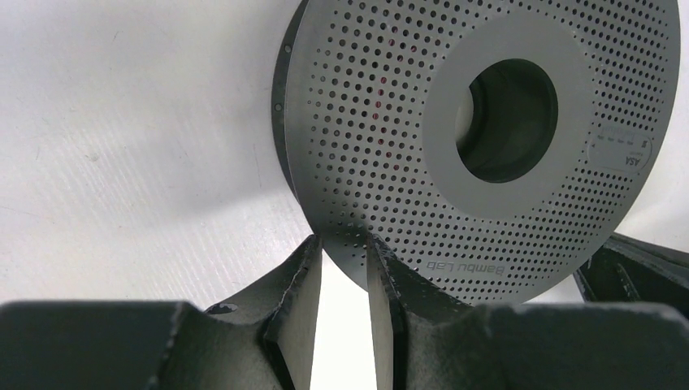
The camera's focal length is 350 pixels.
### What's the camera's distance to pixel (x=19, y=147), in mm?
roughly 163 mm

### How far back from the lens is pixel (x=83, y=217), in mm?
roughly 179 mm

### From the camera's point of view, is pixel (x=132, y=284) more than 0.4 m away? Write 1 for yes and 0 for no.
0

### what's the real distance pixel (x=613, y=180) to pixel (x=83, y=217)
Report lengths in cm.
roughly 27.7 cm

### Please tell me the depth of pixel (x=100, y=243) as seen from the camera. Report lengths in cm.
roughly 18.5 cm

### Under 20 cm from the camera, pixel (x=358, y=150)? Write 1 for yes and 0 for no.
1

